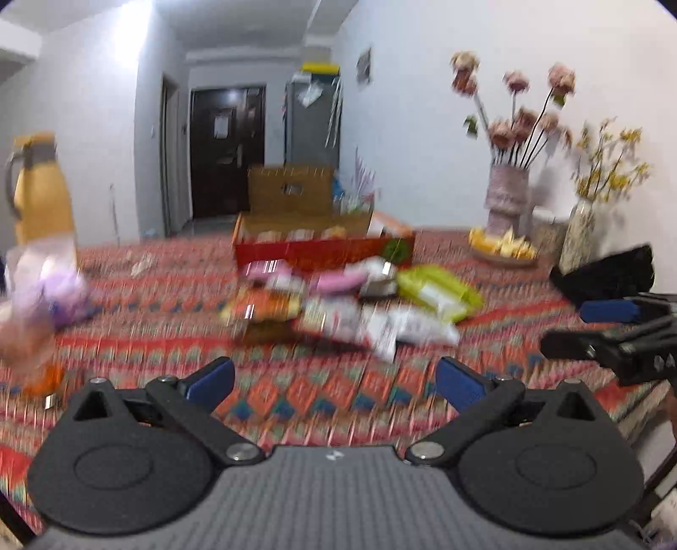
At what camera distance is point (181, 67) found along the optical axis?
10.616 ft

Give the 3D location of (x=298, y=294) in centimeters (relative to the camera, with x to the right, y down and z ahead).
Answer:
(-4.9, 1.7, 40.8)

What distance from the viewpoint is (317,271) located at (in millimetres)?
553

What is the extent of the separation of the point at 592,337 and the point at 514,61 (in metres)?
1.106

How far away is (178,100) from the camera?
3.383 m

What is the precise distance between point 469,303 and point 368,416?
0.267 metres

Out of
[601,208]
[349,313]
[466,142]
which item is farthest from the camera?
[466,142]

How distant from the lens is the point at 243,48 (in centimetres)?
353.6

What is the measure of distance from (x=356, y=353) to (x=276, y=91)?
16.111 feet

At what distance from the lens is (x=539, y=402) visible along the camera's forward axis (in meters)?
0.076

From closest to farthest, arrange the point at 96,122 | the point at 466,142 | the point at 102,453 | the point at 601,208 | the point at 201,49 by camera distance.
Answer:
1. the point at 102,453
2. the point at 601,208
3. the point at 466,142
4. the point at 96,122
5. the point at 201,49

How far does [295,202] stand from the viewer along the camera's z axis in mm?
1389

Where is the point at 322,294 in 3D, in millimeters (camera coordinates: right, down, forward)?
(-18, 16, 411)

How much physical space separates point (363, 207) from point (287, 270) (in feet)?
6.291

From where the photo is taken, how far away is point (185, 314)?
400mm

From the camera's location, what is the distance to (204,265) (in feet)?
1.915

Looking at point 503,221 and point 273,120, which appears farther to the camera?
point 273,120

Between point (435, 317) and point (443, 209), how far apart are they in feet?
3.772

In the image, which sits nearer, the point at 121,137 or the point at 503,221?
the point at 503,221

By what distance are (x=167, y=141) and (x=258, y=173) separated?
3.002 meters

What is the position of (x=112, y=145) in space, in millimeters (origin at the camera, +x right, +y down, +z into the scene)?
(-1990, -1209, 2102)

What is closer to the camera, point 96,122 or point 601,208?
point 601,208

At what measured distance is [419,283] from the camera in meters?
0.478
